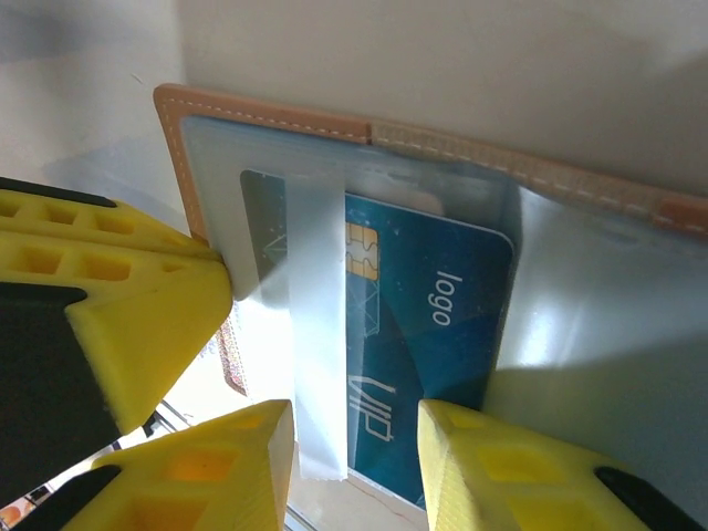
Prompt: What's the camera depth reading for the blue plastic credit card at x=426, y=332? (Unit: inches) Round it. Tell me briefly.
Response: Close to 3 inches.

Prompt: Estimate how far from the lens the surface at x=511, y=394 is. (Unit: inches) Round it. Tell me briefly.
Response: Approximately 3 inches.

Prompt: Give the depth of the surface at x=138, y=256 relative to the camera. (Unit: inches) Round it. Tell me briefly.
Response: Close to 4 inches.

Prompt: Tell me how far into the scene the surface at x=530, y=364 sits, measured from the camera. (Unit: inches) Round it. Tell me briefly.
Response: That's 3 inches.

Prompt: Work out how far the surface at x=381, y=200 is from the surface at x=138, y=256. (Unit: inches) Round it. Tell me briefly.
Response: Around 2 inches.

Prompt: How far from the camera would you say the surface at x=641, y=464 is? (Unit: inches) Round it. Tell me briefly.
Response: I'd estimate 3 inches.

